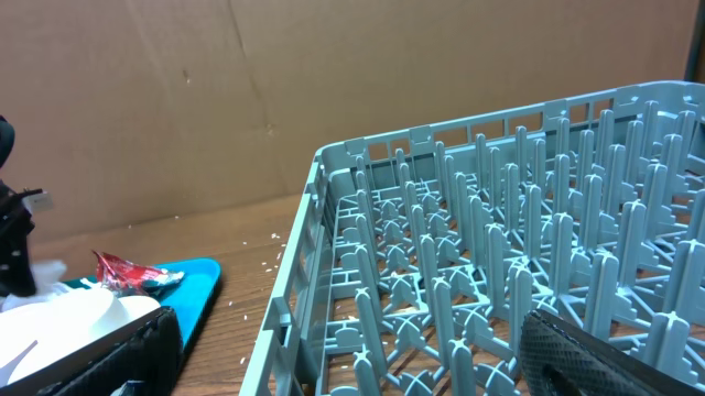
Q1. Along the approach vector, what's the offset from the TCP to the red shiny snack wrapper at pixel (126, 276)?
A1. Around 28.1 centimetres forward.

Q2. Tell me the sideways distance I'd have to cover to line up with the red shiny snack wrapper at pixel (126, 276).
A2. I'd say 27.6 centimetres left.

